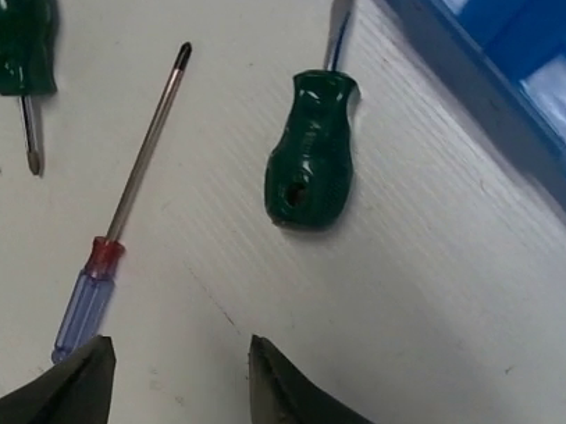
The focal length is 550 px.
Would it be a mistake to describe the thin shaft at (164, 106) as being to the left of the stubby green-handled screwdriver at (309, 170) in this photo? no
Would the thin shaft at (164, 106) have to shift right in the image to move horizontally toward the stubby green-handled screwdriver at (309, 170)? yes
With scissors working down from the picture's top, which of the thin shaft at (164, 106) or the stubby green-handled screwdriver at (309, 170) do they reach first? the thin shaft
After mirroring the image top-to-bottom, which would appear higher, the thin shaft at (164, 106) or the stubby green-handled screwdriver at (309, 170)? the stubby green-handled screwdriver
